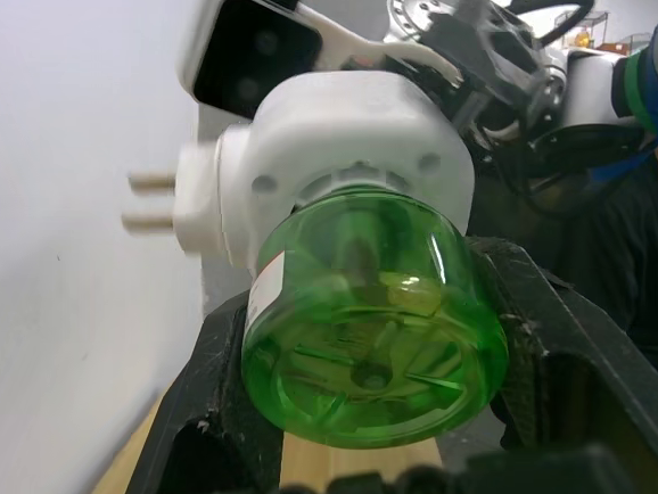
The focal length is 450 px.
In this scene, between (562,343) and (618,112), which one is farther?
(618,112)

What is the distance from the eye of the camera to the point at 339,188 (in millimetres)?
94

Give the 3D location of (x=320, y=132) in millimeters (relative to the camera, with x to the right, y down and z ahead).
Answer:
(-2, -25, 99)

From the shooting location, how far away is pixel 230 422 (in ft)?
0.208

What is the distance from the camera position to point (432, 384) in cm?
7.6

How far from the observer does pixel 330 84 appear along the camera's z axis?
0.114 metres

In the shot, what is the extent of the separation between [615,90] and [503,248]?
242 millimetres

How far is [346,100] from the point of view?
105mm

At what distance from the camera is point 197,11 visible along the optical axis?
0.149m

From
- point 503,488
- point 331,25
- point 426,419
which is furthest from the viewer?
point 331,25

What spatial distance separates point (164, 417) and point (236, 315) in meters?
0.022

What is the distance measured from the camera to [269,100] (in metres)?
0.118

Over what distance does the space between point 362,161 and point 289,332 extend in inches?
1.96

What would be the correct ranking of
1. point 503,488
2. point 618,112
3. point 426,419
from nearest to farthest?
point 503,488 → point 426,419 → point 618,112

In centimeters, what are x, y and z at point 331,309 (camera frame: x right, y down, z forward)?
(0.0, 0.9, 6.6)

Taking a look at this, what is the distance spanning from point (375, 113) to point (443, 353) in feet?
0.182

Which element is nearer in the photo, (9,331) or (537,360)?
(537,360)

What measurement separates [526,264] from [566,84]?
237 mm

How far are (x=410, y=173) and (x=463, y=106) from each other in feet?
0.119

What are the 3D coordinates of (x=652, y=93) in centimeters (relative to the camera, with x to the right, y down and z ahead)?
(18.0, -8.5, 24.5)

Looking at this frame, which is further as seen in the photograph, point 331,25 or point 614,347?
point 331,25

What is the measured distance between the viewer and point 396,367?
74mm

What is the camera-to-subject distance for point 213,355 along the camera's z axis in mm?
72
